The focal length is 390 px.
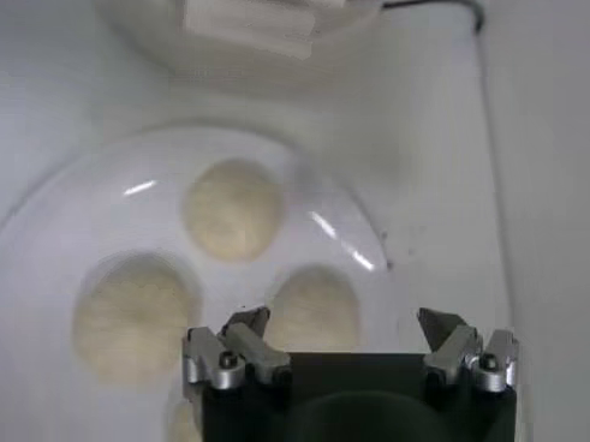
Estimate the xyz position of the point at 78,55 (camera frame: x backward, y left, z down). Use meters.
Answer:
(-0.339, 0.178, -0.137)

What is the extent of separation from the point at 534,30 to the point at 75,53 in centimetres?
46.4

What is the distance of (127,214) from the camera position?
0.318 meters

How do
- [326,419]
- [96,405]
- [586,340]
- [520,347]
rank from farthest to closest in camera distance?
[520,347] > [586,340] > [96,405] > [326,419]

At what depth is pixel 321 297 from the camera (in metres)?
0.340

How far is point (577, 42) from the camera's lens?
1.192 ft

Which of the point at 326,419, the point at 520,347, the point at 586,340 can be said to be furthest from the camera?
the point at 520,347

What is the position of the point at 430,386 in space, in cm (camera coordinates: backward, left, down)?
(-14.1, -5.0, 6.1)

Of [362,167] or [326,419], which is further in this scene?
[362,167]

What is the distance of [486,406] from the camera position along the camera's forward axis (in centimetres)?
13.0

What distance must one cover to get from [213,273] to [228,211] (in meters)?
0.052

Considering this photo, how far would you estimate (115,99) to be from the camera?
33.9cm

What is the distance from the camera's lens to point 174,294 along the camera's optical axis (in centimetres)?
31.8

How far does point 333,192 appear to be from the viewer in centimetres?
35.0

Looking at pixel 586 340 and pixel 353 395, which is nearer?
pixel 353 395

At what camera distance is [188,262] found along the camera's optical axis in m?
0.323

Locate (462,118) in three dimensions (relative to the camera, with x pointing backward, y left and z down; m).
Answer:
(-0.402, -0.176, -0.108)

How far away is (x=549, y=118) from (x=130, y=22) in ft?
1.366

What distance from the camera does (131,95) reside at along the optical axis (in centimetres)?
34.1

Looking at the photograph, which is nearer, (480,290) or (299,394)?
(299,394)

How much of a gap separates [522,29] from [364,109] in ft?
0.763

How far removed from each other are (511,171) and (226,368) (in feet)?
1.257

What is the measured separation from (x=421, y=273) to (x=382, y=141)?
0.132 meters
